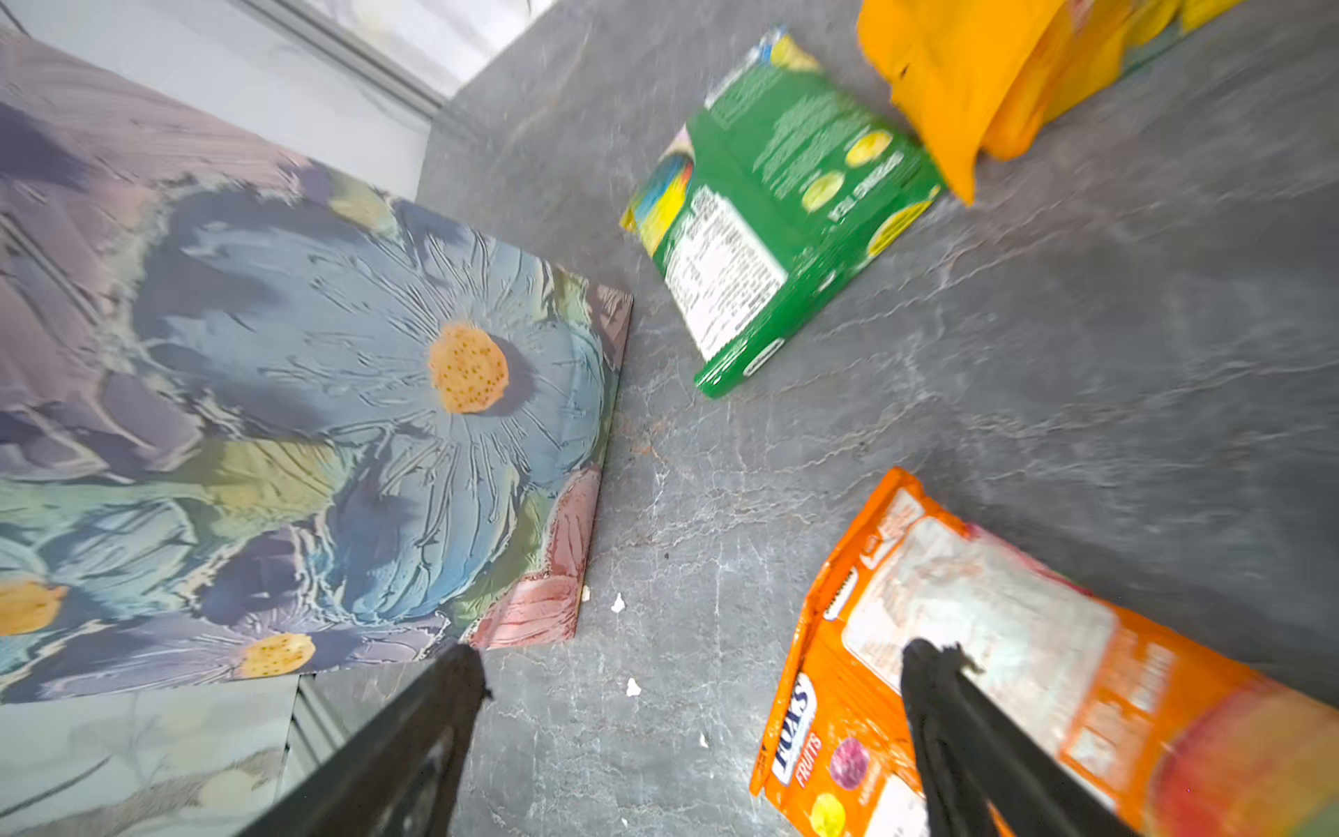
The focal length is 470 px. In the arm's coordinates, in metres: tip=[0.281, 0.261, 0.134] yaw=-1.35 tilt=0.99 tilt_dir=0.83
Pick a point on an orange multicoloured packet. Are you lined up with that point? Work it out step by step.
Orange multicoloured packet: pixel (1197, 748)
Spot straight below the gripper: (864, 620)
Error right in the image ≈ 0.076 m
Error up in the image ≈ -0.021 m
Image right, in the arm's axes = (cos(yaw), sin(yaw)) = (cos(-1.35), sin(-1.35)) = (0.219, -0.976)
Image up, in the arm's axes = (-sin(yaw), cos(yaw)) = (0.976, 0.219)
Move = error right × image right + error up × image up = 0.076 × (0.219, -0.976) + (-0.021) × (0.976, 0.219) = (-0.004, -0.079) m
New position = tip + move = (0.281, 0.261) + (-0.004, -0.079) = (0.277, 0.182) m
Length of the move = √((-0.004)² + (-0.079)²) = 0.079 m
Lined up (within 0.02 m)? 0.079 ≥ 0.02, so no
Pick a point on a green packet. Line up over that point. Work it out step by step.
Green packet: pixel (788, 184)
Spot straight below the gripper: (864, 620)
Error right in the image ≈ -0.012 m
Error up in the image ≈ 0.170 m
Image right, in the arm's axes = (cos(yaw), sin(yaw)) = (cos(-1.35), sin(-1.35)) = (0.219, -0.976)
Image up, in the arm's axes = (-sin(yaw), cos(yaw)) = (0.976, 0.219)
Move = error right × image right + error up × image up = -0.012 × (0.219, -0.976) + 0.170 × (0.976, 0.219) = (0.163, 0.049) m
New position = tip + move = (0.281, 0.261) + (0.163, 0.049) = (0.444, 0.310) m
Length of the move = √(0.163² + 0.049²) = 0.170 m
Already lined up (within 0.02 m)? 0.170 ≥ 0.02, so no
